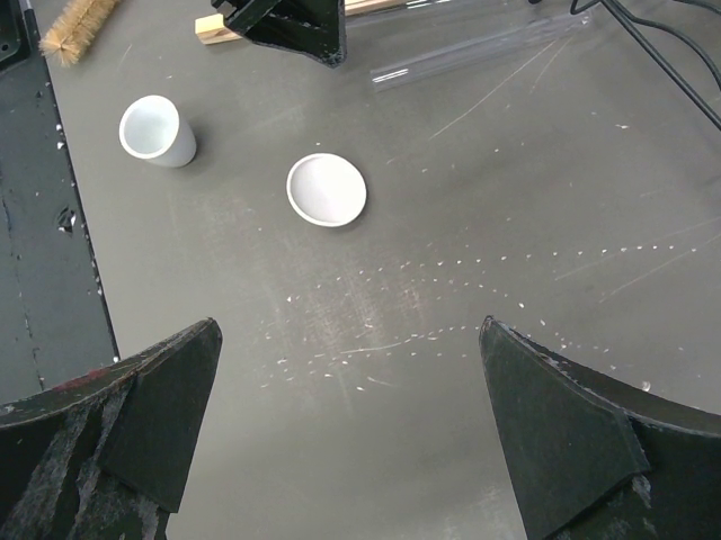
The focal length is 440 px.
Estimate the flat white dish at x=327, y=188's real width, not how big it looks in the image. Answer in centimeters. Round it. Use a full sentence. The flat white dish at x=327, y=188 is approximately 5 centimeters in width.
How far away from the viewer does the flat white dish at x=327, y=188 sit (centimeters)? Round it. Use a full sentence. The depth of the flat white dish at x=327, y=188 is 30 centimeters.
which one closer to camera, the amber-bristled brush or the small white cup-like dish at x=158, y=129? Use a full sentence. From the camera's viewpoint, the closer of the amber-bristled brush and the small white cup-like dish at x=158, y=129 is the small white cup-like dish.
